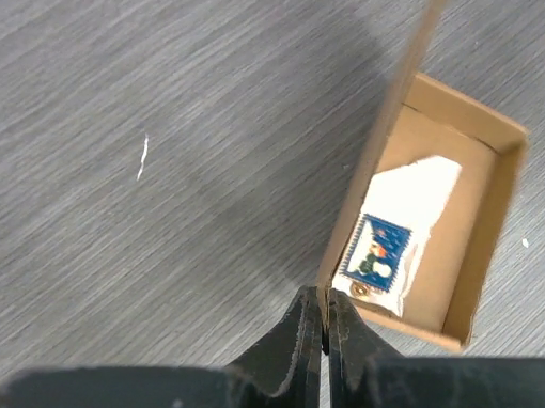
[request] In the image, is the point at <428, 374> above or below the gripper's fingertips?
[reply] below
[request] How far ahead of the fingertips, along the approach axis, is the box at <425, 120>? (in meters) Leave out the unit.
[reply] 0.137
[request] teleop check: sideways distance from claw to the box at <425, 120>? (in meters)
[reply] 0.060 right
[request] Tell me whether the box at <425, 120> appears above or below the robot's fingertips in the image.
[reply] above
